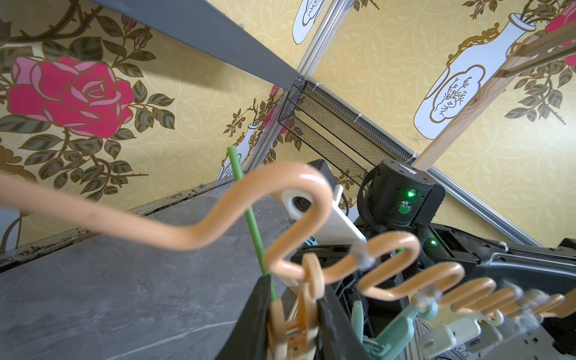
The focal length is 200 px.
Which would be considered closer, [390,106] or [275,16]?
[275,16]

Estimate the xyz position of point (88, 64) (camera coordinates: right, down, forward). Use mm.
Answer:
(-251, -128, 250)

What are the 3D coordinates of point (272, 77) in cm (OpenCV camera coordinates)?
(-2.5, -13.5, 29.9)

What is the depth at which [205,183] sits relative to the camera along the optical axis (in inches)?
25.41

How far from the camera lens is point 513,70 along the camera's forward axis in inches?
10.80

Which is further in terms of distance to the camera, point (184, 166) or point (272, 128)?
point (272, 128)

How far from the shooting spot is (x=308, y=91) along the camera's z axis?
2.261ft

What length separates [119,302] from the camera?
312 millimetres

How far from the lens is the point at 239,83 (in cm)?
49.9

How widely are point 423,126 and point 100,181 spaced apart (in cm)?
80.3

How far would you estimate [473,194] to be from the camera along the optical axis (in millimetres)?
599

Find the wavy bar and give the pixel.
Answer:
(311, 187)

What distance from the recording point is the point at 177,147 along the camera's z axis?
1.503ft

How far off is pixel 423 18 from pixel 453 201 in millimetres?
513

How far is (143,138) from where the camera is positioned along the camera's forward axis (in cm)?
37.4

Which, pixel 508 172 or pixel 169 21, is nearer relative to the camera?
pixel 169 21

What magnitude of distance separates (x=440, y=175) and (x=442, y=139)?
338 mm

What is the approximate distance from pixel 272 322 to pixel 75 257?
42.5 centimetres
